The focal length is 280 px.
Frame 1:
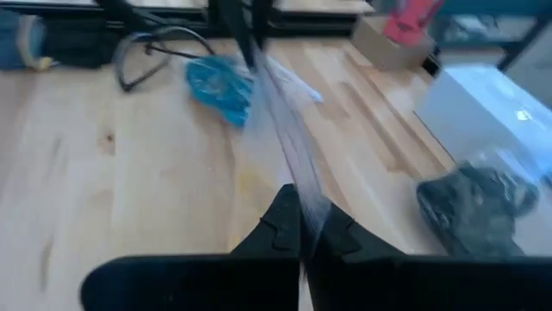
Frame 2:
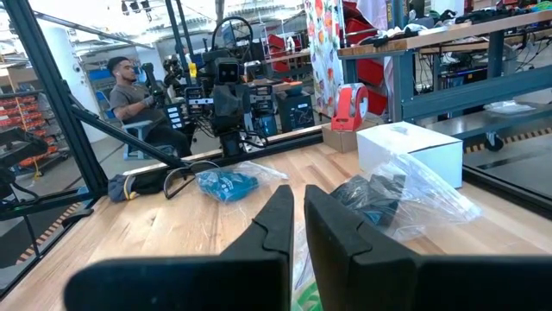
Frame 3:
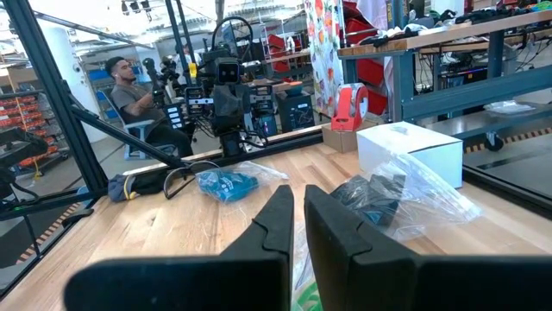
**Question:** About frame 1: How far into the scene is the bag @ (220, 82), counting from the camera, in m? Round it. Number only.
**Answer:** 0.34

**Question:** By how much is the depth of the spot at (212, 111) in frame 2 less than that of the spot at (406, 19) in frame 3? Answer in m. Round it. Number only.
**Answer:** 0.79

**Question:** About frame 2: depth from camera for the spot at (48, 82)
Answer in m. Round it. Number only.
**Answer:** 0.63

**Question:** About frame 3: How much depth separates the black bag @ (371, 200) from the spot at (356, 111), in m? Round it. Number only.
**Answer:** 0.30

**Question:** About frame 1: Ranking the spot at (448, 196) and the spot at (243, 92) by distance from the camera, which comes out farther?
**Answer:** spot at (243, 92)

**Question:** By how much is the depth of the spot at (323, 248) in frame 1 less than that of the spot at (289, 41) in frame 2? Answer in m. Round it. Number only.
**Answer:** 4.55

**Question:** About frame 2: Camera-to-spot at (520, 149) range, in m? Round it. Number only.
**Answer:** 2.13

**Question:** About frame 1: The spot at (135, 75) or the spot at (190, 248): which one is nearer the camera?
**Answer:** spot at (190, 248)

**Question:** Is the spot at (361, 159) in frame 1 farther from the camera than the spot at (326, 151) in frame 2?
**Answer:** Nope.

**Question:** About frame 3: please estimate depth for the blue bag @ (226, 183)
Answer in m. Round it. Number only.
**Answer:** 0.55

